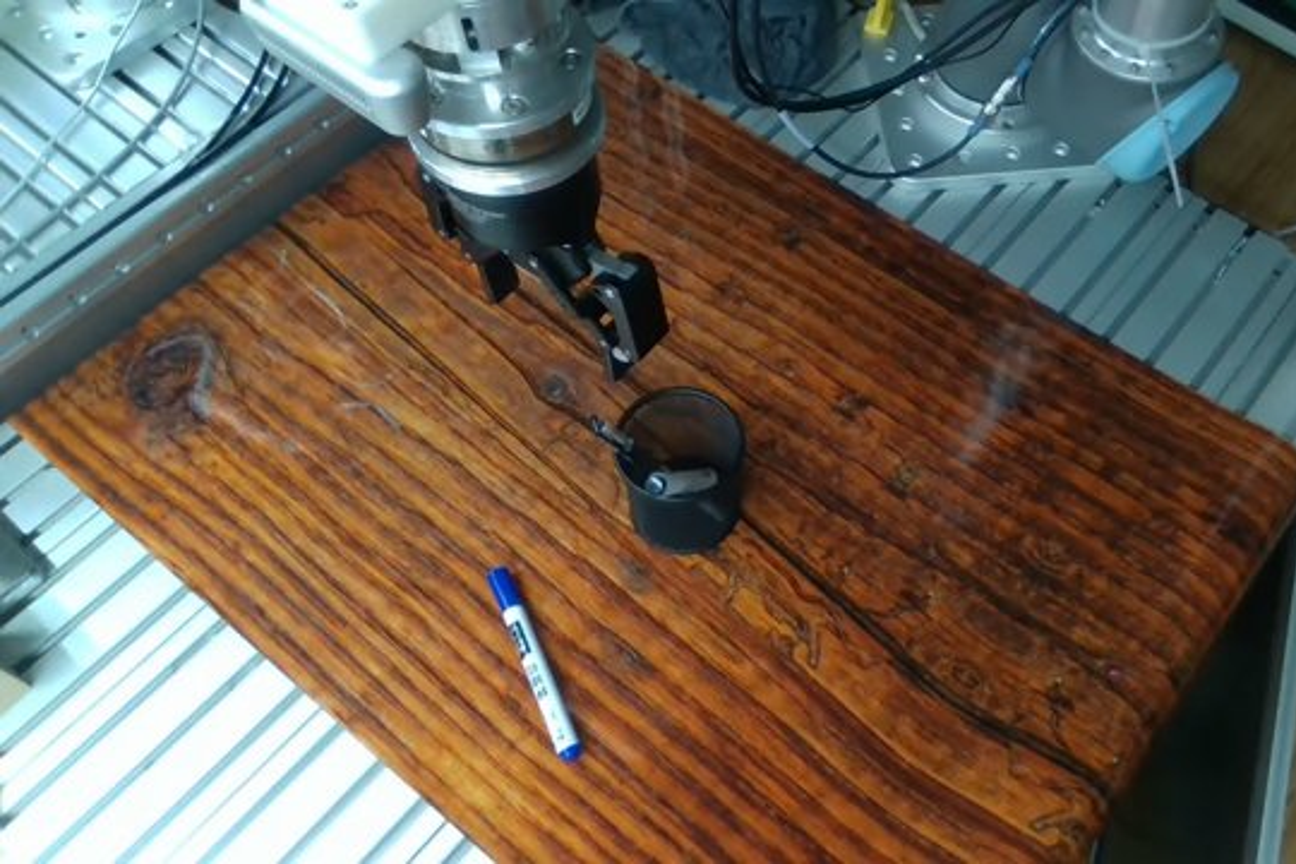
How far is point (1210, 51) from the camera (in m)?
0.824
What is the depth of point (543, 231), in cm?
52.0
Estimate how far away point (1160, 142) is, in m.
0.856
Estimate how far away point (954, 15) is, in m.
0.942
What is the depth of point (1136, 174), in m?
0.890
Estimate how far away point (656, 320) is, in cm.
57.5
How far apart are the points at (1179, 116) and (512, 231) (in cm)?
56.0
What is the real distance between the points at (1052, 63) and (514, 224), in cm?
55.1
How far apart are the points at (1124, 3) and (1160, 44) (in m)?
0.042
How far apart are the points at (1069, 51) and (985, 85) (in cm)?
11.1
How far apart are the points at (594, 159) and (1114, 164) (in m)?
0.525
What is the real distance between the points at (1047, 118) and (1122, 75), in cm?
10.4
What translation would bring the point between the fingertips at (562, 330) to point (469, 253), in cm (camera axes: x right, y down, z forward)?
-4.7, -4.0, -2.9
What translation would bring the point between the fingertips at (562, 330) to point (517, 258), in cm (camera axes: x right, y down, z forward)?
-1.2, -3.2, -6.2
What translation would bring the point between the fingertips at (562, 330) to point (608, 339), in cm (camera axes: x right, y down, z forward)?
3.6, 1.1, -6.3
